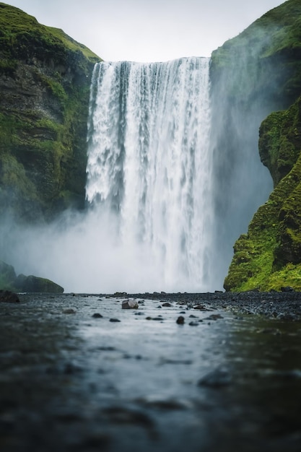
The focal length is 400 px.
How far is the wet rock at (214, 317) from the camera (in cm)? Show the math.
Edges: (206, 318), (222, 317)
Actual size ≈ 34.8 cm
Apparent size = √((222 - 206)² + (318 - 317)²) = 16 px
Distance from the camera = focal length · actual size / apparent size = 400 · 34.8 / 16 = 870.0 cm
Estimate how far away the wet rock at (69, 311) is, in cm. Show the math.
Edges: (62, 312), (76, 311)
Actual size ≈ 33.2 cm
Apparent size = √((76 - 62)² + (312 - 311)²) = 14 px
Distance from the camera = focal length · actual size / apparent size = 400 · 33.2 / 14 = 948.6 cm
